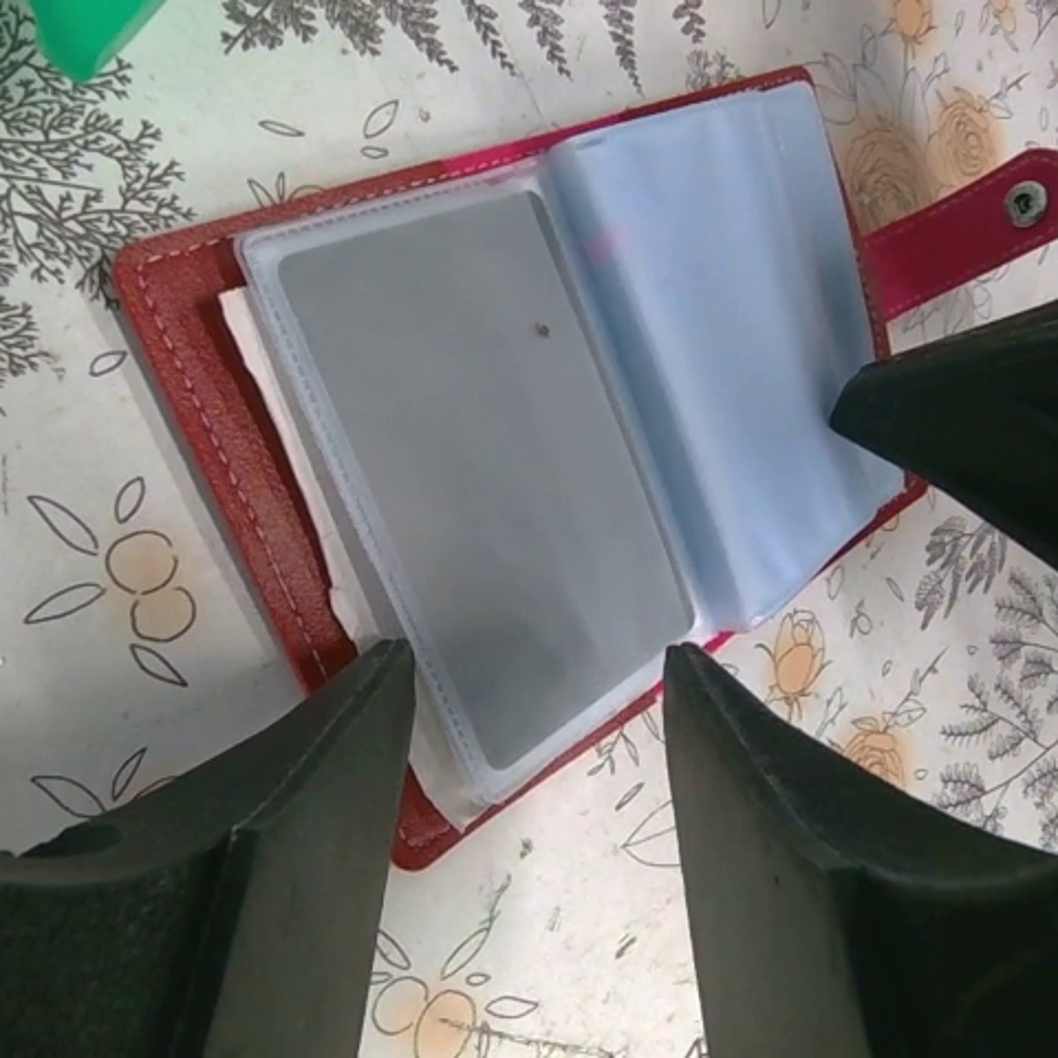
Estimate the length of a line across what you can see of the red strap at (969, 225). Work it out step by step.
True size ≈ 1.9 cm
Edges: (954, 194), (992, 271)
Size in pixels = sqrt((992 - 954)^2 + (271 - 194)^2) = 86 px
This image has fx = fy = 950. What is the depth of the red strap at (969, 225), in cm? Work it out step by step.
Depth = focal length * true size / size in pixels = 950 * 1.9 / 86 = 21.0 cm
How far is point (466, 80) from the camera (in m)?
0.17
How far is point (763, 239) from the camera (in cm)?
19.2
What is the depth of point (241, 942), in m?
0.07
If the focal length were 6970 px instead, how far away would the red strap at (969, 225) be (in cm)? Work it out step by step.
Depth = focal length * true size / size in pixels = 6970 * 1.9 / 86 = 154.0 cm
